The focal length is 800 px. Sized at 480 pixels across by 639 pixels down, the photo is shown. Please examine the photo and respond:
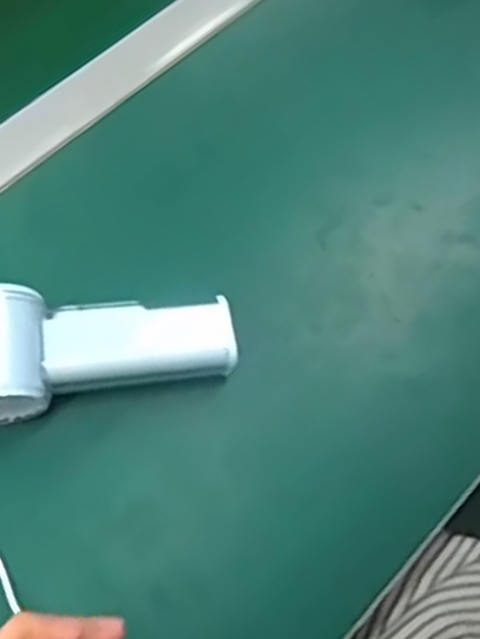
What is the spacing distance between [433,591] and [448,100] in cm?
32.4

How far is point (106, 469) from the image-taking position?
16.77 inches

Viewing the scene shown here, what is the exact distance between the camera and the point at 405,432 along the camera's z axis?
0.46m

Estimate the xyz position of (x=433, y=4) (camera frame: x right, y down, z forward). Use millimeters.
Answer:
(145, -235, 583)

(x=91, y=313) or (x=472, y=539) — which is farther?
(x=472, y=539)

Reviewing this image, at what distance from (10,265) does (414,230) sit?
244mm

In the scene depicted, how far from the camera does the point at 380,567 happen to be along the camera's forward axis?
433mm

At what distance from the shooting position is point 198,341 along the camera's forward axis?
0.43 meters

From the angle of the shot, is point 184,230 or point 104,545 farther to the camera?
point 184,230

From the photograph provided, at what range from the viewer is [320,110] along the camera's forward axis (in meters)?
0.52

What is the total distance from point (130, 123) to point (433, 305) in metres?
0.21

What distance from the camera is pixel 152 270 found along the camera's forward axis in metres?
0.48

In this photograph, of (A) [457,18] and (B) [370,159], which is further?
(A) [457,18]

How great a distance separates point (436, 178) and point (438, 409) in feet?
0.47

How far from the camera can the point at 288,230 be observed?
0.49 m

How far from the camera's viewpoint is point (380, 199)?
0.51 m

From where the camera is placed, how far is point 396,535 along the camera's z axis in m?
0.44

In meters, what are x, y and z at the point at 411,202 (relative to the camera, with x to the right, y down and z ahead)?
(0.104, -0.074, 0.504)

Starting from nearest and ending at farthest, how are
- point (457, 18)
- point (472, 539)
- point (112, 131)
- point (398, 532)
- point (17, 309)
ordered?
point (17, 309) < point (398, 532) < point (112, 131) < point (457, 18) < point (472, 539)

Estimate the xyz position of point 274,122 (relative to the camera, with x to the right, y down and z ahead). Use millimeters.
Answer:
(23, -128, 509)

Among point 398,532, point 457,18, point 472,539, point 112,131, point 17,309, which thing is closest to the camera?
point 17,309

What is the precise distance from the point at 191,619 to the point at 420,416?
15.7 cm

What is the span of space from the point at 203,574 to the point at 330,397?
0.11 meters
